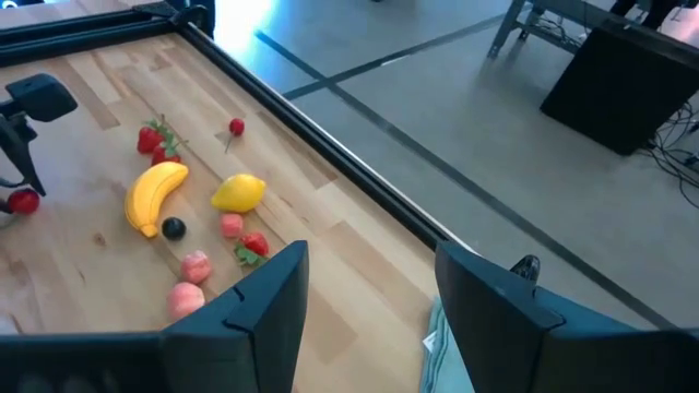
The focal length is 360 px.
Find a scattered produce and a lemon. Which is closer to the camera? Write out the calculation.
Scattered produce: at (194, 269), depth ≈ 34.2 cm
Lemon: at (236, 198), depth ≈ 39.2 cm
Compare the depths: 34.2 < 39.2
Answer: scattered produce
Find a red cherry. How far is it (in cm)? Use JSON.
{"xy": [236, 127], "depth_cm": 49.0}
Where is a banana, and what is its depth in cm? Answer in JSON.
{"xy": [164, 176], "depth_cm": 39.9}
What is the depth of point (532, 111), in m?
2.405
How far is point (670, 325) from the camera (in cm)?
146.7
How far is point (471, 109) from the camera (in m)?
2.297
